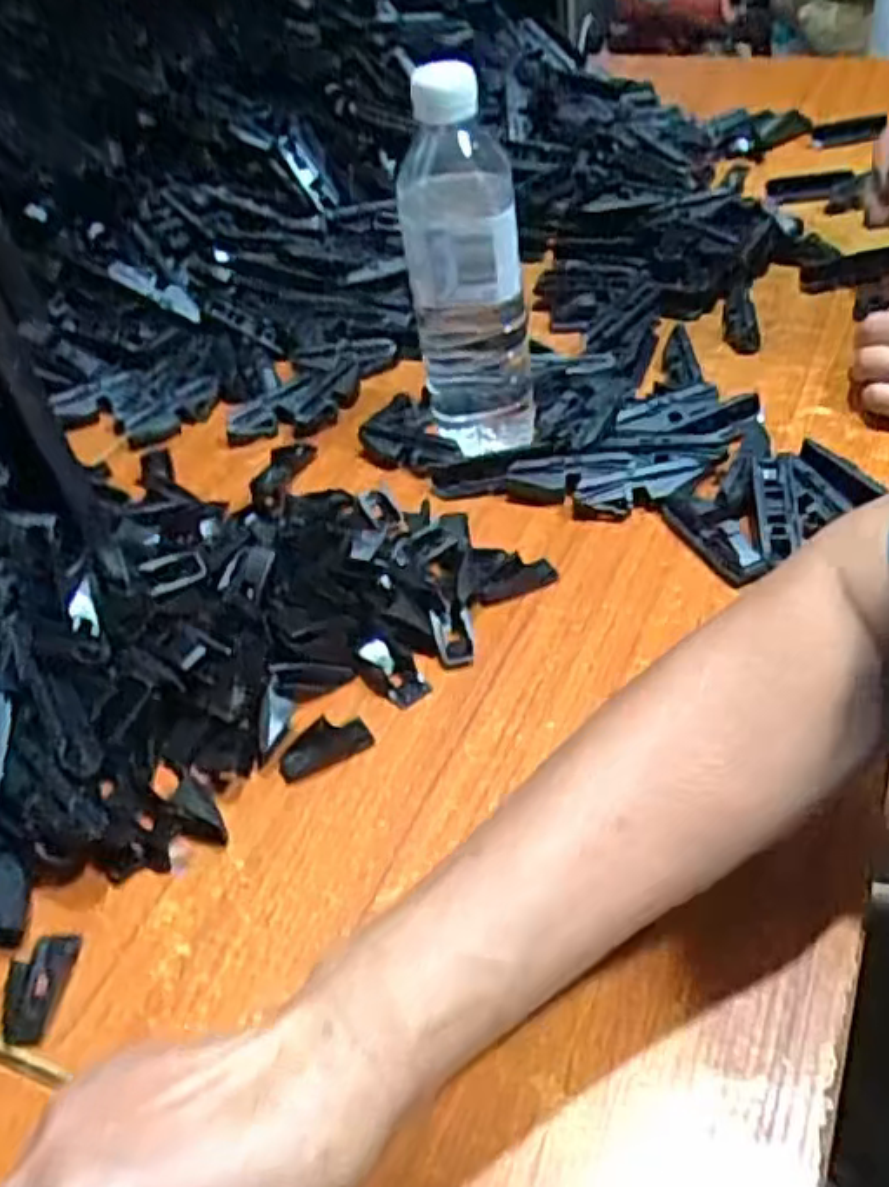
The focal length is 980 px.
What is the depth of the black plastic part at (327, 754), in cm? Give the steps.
Edges: (278, 771), (368, 727)
True size ≈ 4.5 cm
Size in the image = √((368 − 278)² + (771 − 727)²) = 100 px
Distance = focal length × true size ÷ size in the image = 980 × 4.5 ÷ 100 = 44.1 cm
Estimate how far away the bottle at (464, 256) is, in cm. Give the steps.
Edges: (439, 61), (484, 456)
True size ≈ 22.3 cm
Size in the image = √((484 − 439)² + (456 − 61)²) = 398 px
Distance = focal length × true size ÷ size in the image = 980 × 22.3 ÷ 398 = 54.9 cm
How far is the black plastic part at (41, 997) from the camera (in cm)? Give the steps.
Edges: (55, 934), (13, 1046)
True size ≈ 4.5 cm
Size in the image = √((55 − 13)² + (1046 − 934)²) = 120 px
Distance = focal length × true size ÷ size in the image = 980 × 4.5 ÷ 120 = 36.8 cm
